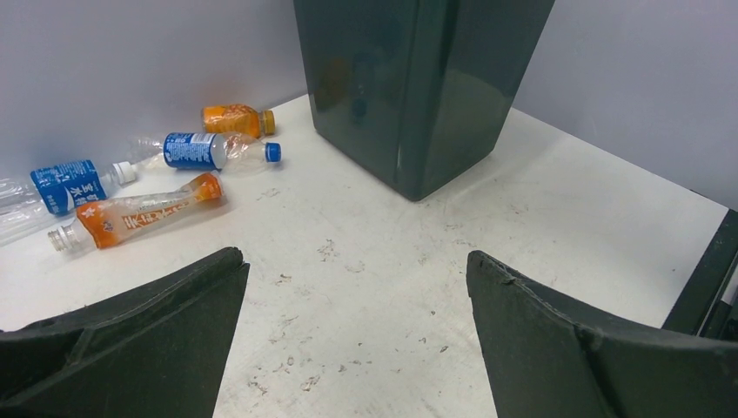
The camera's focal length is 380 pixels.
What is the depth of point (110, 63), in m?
0.513
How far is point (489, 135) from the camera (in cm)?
59.2
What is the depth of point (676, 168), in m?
0.650
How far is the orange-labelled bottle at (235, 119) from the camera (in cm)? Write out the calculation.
Real size ≈ 11.6 cm
Edges: (202, 115), (274, 124)
Size in the image = √((274 − 202)² + (124 − 115)²) = 73 px
Depth = focal length × real size ÷ size in the image = 380 × 11.6 ÷ 73 = 60.4 cm
